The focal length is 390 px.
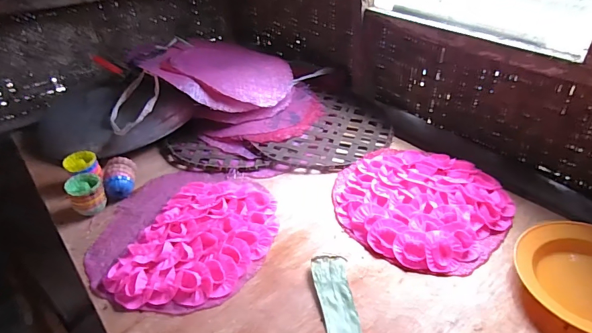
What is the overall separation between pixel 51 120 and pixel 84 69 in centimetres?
49.3

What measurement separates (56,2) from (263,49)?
0.704m

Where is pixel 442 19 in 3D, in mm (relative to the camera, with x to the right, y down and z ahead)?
(326, -328, 870)

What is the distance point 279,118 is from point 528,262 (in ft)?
2.068

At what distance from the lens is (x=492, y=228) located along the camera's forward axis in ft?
2.340

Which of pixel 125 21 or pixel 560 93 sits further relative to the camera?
pixel 125 21

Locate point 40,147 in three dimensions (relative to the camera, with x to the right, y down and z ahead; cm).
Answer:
(-61.6, -4.6, 94.2)

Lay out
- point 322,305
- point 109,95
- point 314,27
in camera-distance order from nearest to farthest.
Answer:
1. point 322,305
2. point 109,95
3. point 314,27

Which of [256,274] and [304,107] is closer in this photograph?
[256,274]

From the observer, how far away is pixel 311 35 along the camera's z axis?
1.332 meters

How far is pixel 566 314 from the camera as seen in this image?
568 mm

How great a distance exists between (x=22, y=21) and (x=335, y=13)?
98.2 cm

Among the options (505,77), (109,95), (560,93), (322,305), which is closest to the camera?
(322,305)

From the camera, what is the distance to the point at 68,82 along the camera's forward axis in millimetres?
1392

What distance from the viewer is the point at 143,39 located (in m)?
1.461

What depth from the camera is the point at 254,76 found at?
103.9 cm

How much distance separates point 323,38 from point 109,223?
2.886ft

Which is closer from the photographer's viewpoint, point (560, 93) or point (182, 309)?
point (182, 309)

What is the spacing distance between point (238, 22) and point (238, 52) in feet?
1.563

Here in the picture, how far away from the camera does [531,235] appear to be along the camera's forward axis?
660 millimetres

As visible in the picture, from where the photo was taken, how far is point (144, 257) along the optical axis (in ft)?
2.180

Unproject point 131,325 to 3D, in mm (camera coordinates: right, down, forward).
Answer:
(-253, 243, 599)

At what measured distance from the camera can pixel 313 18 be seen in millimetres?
1287
